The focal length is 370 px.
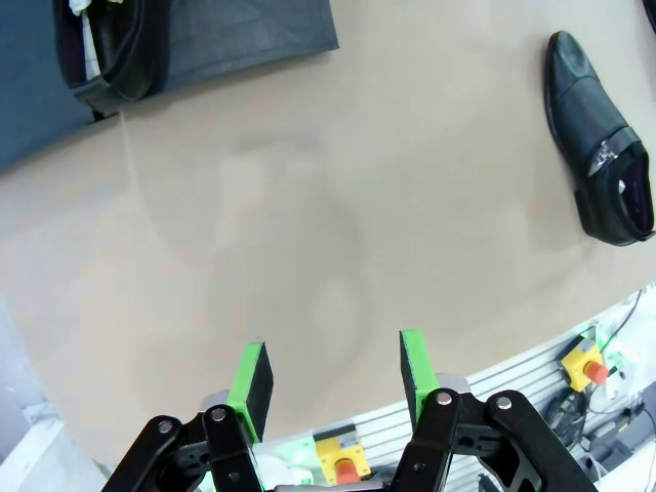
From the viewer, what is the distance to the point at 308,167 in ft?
1.18

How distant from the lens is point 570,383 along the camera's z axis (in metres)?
0.62

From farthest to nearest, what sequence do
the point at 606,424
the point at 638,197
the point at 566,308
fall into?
1. the point at 606,424
2. the point at 566,308
3. the point at 638,197

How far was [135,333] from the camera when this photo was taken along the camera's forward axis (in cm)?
37.1

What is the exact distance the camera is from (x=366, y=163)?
0.37m

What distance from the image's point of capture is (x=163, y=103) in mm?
329

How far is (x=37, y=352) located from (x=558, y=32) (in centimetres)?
76.1

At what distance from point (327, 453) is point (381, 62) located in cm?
54.7

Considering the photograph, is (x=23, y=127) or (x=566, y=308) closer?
(x=23, y=127)

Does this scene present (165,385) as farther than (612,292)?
No

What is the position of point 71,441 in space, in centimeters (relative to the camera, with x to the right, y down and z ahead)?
(-117.2, 85.7, 123.8)

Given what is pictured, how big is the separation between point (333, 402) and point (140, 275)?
26.1cm

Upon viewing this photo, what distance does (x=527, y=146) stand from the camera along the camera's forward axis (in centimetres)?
38.5

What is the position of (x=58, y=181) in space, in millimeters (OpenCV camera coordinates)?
(-296, -77, 327)

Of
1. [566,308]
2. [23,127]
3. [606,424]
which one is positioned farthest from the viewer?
[606,424]

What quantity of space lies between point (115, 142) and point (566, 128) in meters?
0.50

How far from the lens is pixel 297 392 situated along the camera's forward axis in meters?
0.41

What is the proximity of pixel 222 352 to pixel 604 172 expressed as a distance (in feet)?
1.55

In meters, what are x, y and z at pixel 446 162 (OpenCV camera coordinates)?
(0.124, -0.096, 0.377)

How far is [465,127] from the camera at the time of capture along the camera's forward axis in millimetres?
372

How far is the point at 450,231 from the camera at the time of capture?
393mm

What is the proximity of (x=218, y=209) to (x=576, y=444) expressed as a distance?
0.90 metres

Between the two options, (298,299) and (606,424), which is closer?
(298,299)
